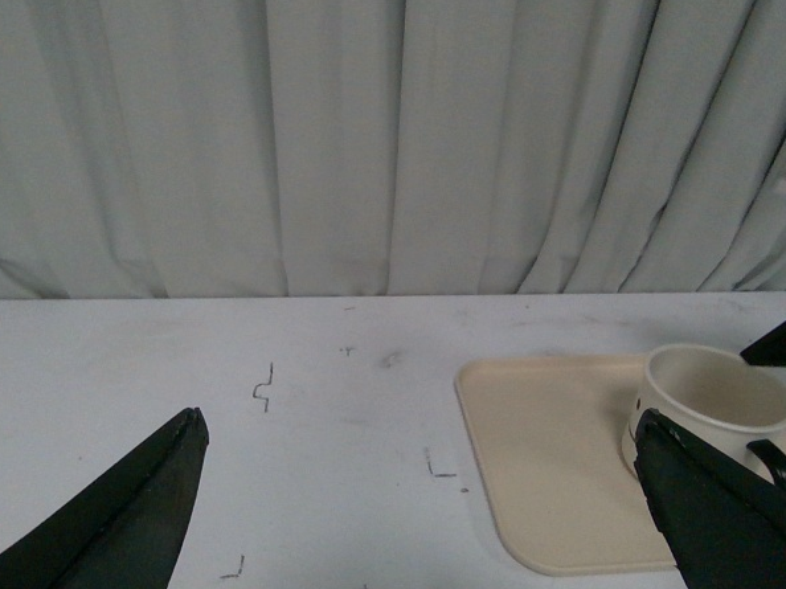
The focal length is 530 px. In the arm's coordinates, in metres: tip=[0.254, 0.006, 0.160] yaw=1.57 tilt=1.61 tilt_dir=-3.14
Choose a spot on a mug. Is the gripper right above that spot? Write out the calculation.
Mug: pixel (712, 395)
Where the gripper would land: below the image
Gap right in the image ≈ 0.263 m
Gap up in the image ≈ 0.239 m
Image right, in the arm's axes = (cos(yaw), sin(yaw)) = (cos(1.57), sin(1.57)) = (0.001, 1.000)
Image up, in the arm's axes = (-sin(yaw), cos(yaw)) = (-1.000, 0.001)
Move = gap right × image right + gap up × image up = 0.263 × (0.001, 1.000) + 0.239 × (-1.000, 0.001) = (-0.239, 0.263) m
Goal = tip + move = (0.254, 0.006) + (-0.239, 0.263) = (0.015, 0.269) m
Length of the move = √((-0.239)² + 0.263²) = 0.355 m
Lined up (within 0.02 m)? 0.355 ≥ 0.02, so no
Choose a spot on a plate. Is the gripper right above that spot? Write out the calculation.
Plate: pixel (548, 440)
Where the gripper would land: below the image
Gap right in the image ≈ 0.151 m
Gap up in the image ≈ 0.251 m
Image right, in the arm's axes = (cos(yaw), sin(yaw)) = (cos(1.57), sin(1.57)) = (0.001, 1.000)
Image up, in the arm's axes = (-sin(yaw), cos(yaw)) = (-1.000, 0.001)
Move = gap right × image right + gap up × image up = 0.151 × (0.001, 1.000) + 0.251 × (-1.000, 0.001) = (-0.251, 0.151) m
Goal = tip + move = (0.254, 0.006) + (-0.251, 0.151) = (0.003, 0.157) m
Length of the move = √((-0.251)² + 0.151²) = 0.293 m
Lined up (within 0.02 m)? 0.293 ≥ 0.02, so no
